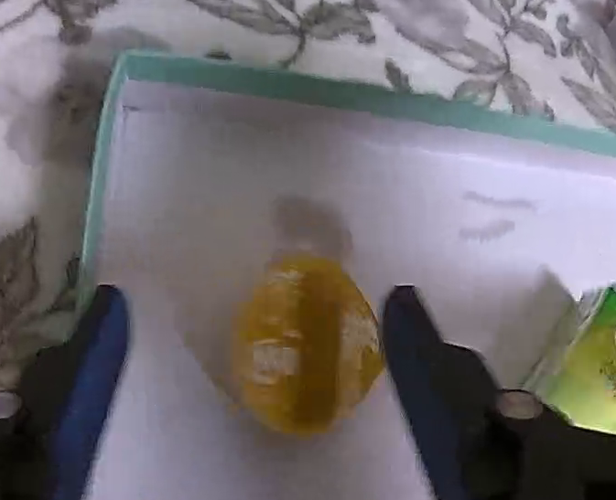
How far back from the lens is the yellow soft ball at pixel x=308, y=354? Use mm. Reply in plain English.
Close to 155 millimetres.
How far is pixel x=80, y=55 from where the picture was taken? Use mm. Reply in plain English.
That's 184 millimetres.
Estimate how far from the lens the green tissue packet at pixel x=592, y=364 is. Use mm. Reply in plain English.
I'd say 187 millimetres.
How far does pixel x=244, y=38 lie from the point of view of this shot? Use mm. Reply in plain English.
212 millimetres or so.
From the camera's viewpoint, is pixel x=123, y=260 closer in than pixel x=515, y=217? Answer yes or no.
yes
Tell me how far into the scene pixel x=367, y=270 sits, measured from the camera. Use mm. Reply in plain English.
Depth: 195 millimetres.
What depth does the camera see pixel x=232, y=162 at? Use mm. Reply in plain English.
190 millimetres.
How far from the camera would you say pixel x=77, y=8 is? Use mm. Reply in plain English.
Looks like 189 millimetres.
